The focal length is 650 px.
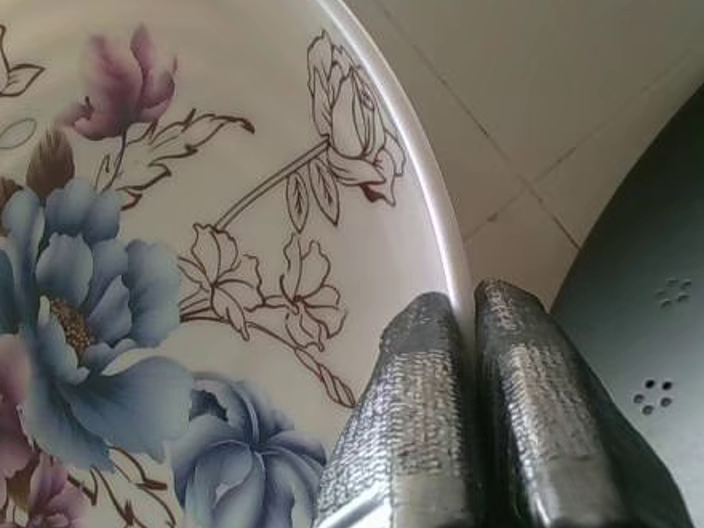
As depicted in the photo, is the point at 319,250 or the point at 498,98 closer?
the point at 319,250

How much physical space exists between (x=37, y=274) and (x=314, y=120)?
0.268 ft

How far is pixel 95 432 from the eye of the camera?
0.153 m

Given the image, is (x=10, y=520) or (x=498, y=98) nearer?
(x=10, y=520)

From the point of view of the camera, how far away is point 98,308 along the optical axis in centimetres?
15.3

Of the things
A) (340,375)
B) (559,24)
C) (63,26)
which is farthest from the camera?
(559,24)

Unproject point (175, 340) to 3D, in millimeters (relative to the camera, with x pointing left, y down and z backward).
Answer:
(38, 17, -145)

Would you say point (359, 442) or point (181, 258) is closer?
point (359, 442)

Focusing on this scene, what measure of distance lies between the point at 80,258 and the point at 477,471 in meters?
0.124

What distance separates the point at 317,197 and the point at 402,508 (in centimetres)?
8.1

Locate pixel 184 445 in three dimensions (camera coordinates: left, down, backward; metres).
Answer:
(0.036, 0.039, -0.144)

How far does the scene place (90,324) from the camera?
6.06 inches

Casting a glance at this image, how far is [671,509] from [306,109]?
0.094m

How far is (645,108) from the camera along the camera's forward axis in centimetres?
40.2

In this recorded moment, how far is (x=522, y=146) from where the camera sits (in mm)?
410

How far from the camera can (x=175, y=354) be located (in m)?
0.145

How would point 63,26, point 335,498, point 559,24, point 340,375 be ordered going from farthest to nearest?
point 559,24, point 63,26, point 340,375, point 335,498

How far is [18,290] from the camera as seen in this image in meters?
0.163

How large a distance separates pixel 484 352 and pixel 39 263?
0.406 feet

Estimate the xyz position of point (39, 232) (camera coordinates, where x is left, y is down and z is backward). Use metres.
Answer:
(0.074, -0.007, -0.161)

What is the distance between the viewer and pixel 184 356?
14.4cm

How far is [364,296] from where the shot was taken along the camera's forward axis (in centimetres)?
12.1

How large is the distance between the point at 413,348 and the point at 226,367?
0.074 m
